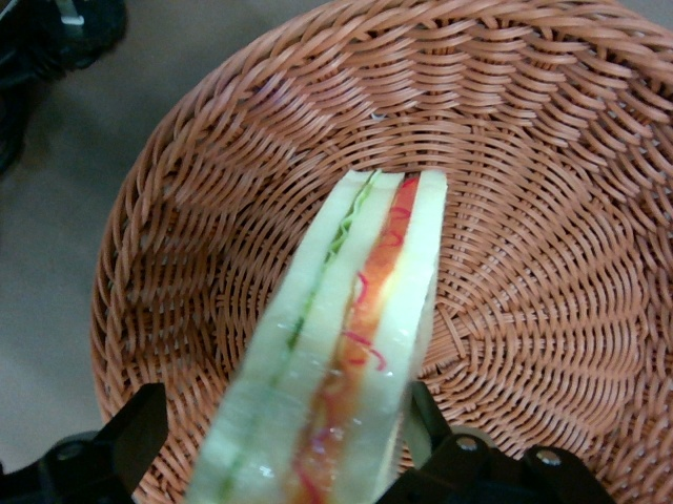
What is the depth value of the basket at <526, 210>? [centimetres]
Roughly 18.8 cm
From the camera's point of view, is the sandwich at <285, 442> more than 6.1 cm away? (Y/N)
Y
Estimate the distance that separates the sandwich at <285, 442> and the basket at <526, 210>. [centimetres]
Roughly 14.5 cm
Depth to the spot at <466, 105>, please. [centimetres]
Roughly 18.3 cm
